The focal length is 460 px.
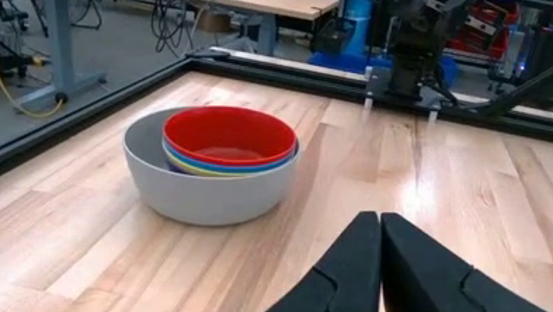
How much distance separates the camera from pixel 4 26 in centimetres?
298.4

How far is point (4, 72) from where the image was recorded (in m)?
2.908

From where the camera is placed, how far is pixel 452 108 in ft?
2.336

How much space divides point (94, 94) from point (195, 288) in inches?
109.92

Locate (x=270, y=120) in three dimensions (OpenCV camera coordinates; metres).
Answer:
(-0.005, -0.036, 0.461)

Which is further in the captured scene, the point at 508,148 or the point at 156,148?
the point at 508,148

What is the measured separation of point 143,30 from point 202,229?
13.612ft

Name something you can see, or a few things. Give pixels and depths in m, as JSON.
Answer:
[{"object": "red bowl", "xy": [230, 134], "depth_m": 0.479}, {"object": "grey bowl", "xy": [202, 193], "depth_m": 0.376}]

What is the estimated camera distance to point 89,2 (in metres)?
3.822

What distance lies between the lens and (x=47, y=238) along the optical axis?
377 mm

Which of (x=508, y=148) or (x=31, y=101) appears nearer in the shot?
(x=508, y=148)

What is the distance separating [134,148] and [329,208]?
0.190 meters

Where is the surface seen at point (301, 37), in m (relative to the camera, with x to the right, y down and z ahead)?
(0.206, -0.950, 3.649)

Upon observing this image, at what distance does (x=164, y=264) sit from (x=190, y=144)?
0.133 m

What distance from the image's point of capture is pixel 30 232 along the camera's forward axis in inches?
15.04

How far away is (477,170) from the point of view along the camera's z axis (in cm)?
56.0

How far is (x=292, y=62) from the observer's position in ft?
2.814

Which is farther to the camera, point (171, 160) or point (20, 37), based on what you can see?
point (20, 37)
